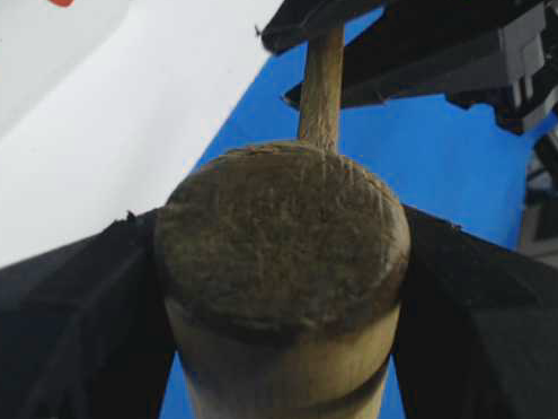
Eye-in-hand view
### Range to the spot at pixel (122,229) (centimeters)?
13.2

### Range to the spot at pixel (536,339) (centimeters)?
8.8

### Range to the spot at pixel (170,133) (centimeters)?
37.9

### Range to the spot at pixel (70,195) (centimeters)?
32.6

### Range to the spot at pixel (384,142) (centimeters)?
52.9

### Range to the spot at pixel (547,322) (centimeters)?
9.0

